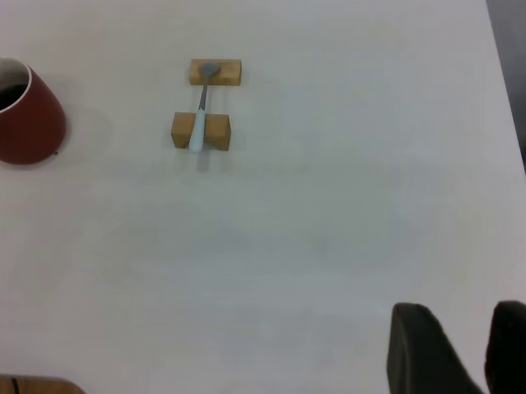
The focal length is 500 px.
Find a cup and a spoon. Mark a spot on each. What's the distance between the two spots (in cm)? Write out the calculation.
Cup: pixel (29, 115), depth ~ 52.2 cm
Spoon: pixel (200, 115), depth ~ 54.8 cm
Gap across the image ~ 17.3 cm
Depth gap = 54.8 - 52.2 = 2.6 cm
Straight-line distance = sqrt(gap across the image**2 + depth gap**2) = sqrt(17.3**2 + 2.6**2) = 17.5 cm
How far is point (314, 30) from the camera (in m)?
0.663
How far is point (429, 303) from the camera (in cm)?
47.8
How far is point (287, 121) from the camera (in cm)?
59.1
